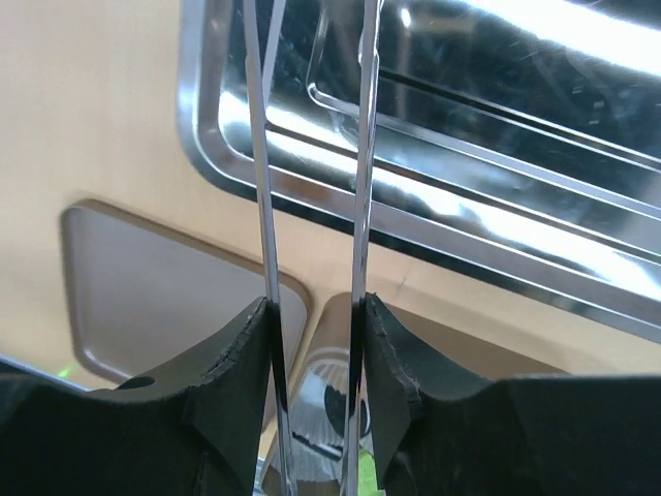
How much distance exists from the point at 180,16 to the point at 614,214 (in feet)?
0.81

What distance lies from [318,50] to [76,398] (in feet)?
0.65

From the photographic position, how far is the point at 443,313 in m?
0.27

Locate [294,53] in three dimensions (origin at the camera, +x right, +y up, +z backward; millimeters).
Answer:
(-19, 99, -204)

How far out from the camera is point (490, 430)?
0.119 feet

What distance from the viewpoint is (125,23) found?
0.699ft

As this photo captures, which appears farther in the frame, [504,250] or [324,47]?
[504,250]

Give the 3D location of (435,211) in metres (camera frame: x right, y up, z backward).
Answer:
(0.058, 0.023, -0.230)

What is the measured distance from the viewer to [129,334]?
34.2 centimetres

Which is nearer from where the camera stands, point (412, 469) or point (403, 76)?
point (412, 469)

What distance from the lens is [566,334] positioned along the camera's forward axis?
0.834 feet

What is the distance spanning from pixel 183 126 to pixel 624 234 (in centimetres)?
24.7

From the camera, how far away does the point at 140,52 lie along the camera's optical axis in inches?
8.64

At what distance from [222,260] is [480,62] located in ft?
0.64

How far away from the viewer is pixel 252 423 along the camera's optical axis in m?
0.10

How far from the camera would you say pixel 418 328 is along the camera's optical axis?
10.34 inches

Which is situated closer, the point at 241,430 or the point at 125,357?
the point at 241,430
